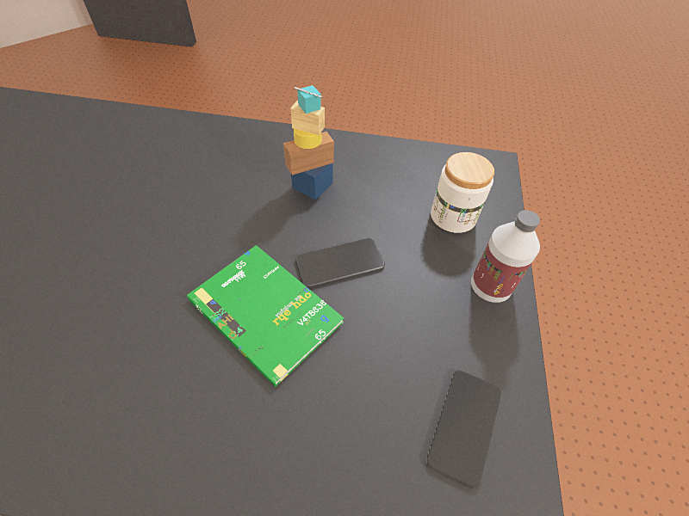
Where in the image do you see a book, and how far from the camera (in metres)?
[265, 313], 0.652 metres

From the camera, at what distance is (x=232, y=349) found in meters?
0.628

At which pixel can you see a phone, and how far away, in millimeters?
(339,262), 722 millimeters

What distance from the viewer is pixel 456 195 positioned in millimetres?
708

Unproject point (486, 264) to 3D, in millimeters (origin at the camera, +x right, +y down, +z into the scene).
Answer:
(219, 10, 649)

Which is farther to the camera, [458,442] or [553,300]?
[553,300]

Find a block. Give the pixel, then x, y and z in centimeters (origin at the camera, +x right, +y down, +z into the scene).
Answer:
(307, 119), at (-6.2, -23.4, 71.1)

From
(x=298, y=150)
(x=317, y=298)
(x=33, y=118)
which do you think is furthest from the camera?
(x=33, y=118)

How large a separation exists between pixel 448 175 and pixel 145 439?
0.596 metres

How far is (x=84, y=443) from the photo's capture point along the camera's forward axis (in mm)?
544

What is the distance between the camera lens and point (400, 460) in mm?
542

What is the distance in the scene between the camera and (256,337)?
2.055 feet

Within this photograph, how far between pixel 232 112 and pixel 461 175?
2005 mm

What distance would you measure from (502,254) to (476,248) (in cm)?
15.6

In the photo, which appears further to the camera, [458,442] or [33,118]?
[33,118]

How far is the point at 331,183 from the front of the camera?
84.8 cm

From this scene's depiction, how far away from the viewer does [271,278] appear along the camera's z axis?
69.2 centimetres

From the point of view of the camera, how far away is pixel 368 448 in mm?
550

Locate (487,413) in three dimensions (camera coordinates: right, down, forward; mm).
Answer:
(195, 213, 574)

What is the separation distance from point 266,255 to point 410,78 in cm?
231.0
